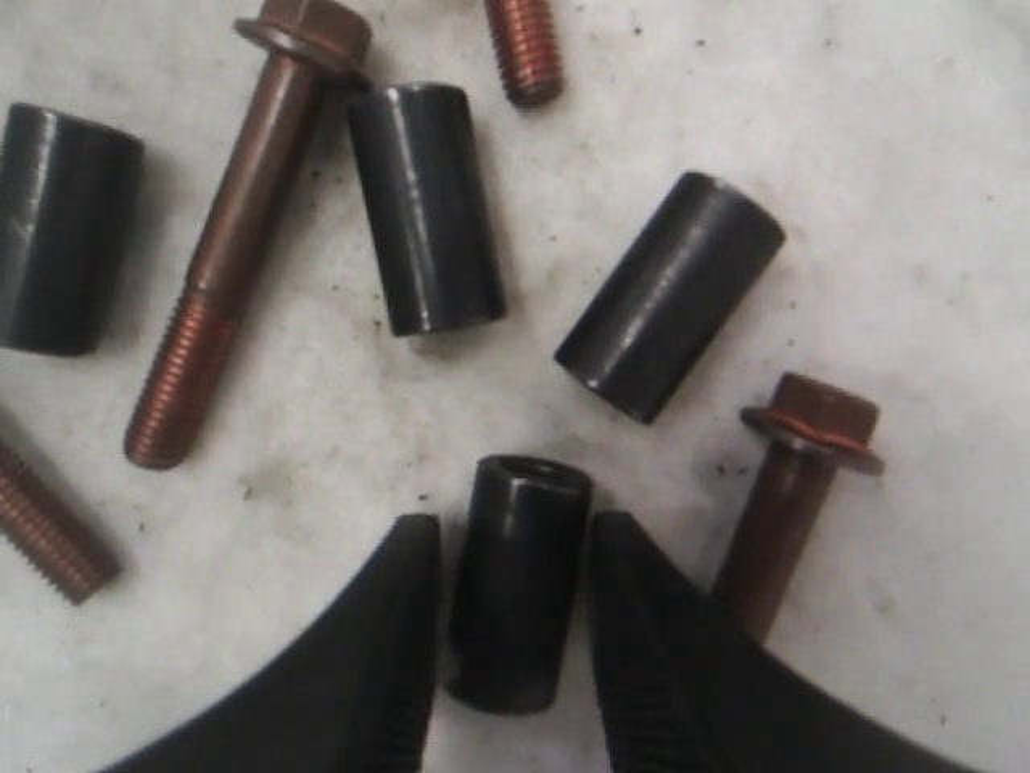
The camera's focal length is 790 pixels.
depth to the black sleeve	4 in
